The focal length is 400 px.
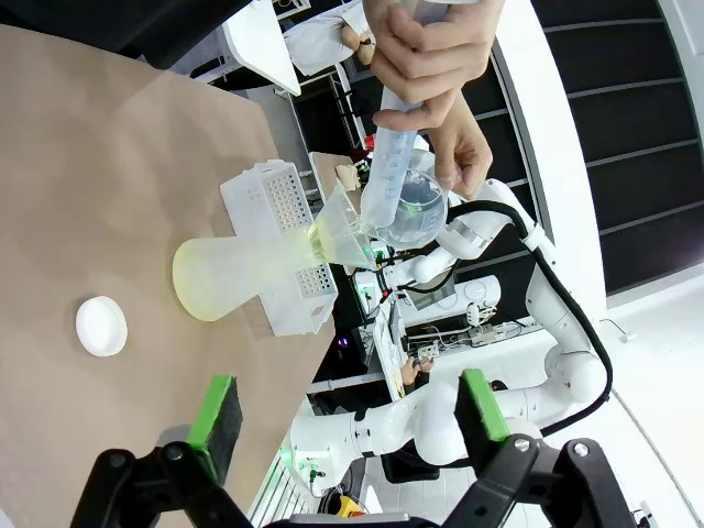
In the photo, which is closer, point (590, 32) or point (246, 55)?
point (246, 55)

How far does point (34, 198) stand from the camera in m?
0.254

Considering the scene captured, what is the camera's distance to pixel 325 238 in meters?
0.414

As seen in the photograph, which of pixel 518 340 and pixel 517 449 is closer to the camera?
pixel 517 449

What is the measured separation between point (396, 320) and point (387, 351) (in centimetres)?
47.8

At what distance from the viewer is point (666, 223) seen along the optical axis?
12.949ft

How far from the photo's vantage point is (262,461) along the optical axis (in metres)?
0.497

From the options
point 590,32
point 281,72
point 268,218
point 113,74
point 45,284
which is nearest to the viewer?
point 45,284

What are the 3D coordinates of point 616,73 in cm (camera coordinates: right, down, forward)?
(306.9, -228.6, 343.8)

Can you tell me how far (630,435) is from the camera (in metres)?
2.539

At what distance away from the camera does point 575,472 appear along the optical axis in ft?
0.279

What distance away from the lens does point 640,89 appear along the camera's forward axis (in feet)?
11.285

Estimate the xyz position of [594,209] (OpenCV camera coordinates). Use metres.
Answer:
(2.892, -0.734, 4.059)

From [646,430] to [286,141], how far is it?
4.529 meters

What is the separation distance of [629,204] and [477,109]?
2.206 metres

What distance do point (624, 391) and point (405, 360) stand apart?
93.81 inches

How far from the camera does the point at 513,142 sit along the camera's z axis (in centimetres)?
408.1

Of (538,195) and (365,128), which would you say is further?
(365,128)

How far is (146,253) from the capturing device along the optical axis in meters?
0.395

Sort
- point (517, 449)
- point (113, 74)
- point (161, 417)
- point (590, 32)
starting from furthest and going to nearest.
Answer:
1. point (590, 32)
2. point (113, 74)
3. point (161, 417)
4. point (517, 449)

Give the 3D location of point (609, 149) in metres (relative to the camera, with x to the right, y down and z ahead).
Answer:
(3.005, -1.417, 3.765)

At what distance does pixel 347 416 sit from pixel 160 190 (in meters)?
0.646

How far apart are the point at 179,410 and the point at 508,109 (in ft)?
14.683
